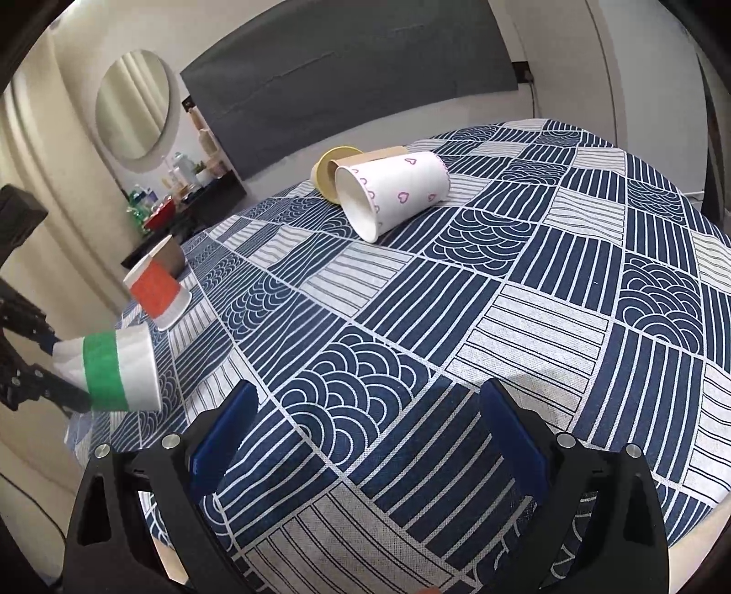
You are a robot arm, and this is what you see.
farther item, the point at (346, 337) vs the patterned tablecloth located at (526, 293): point at (346, 337)
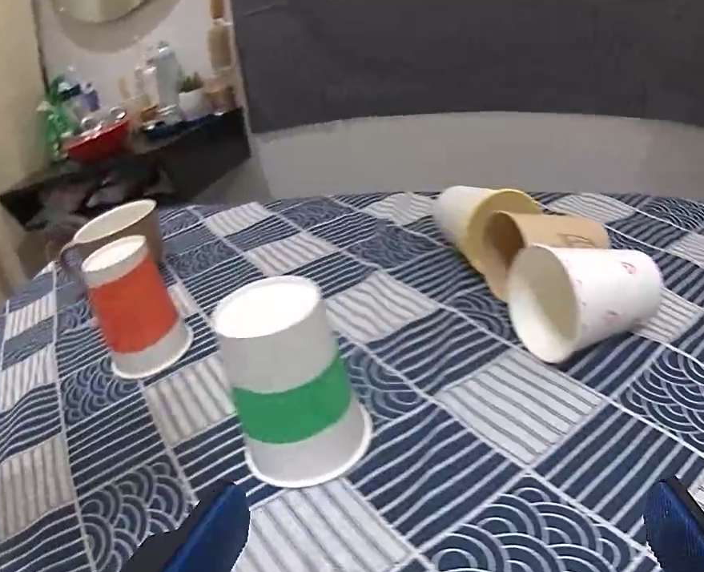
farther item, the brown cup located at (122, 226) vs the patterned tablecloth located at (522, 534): brown cup
